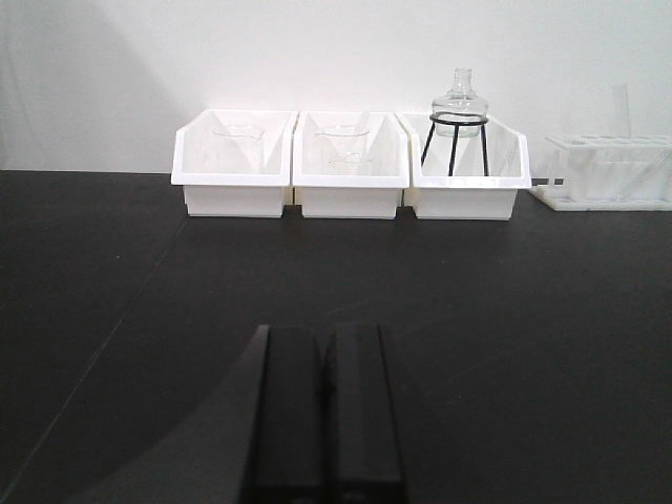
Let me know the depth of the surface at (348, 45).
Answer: ~81.6 cm.
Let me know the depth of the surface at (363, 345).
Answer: ~10.1 cm.
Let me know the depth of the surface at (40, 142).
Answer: ~87.0 cm.
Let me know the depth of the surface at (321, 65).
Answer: ~82.9 cm.
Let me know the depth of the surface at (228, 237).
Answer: ~64.2 cm.
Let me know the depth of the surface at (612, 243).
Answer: ~64.6 cm.
